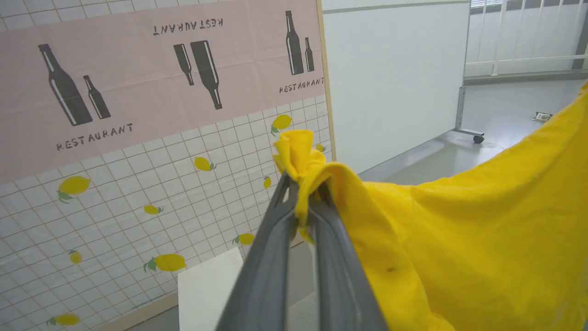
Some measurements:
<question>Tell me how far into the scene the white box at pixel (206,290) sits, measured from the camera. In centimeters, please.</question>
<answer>70.7 cm</answer>
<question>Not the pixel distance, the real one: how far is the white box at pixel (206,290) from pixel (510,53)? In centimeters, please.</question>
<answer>370.3 cm</answer>
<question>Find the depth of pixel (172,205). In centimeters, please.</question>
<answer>68.9 cm</answer>
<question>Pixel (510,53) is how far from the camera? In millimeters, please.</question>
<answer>2477 mm</answer>
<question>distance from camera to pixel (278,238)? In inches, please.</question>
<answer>2.7 in</answer>
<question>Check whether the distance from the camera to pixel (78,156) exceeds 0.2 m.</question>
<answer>Yep</answer>
